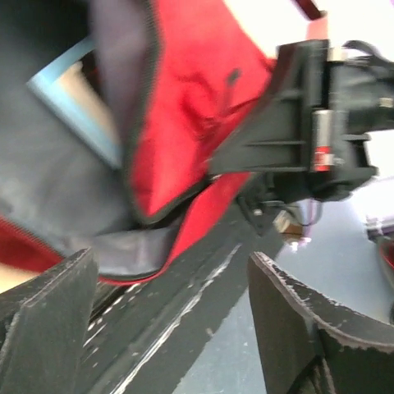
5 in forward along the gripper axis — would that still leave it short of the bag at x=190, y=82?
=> Yes.
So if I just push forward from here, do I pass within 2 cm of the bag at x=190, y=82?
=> No.
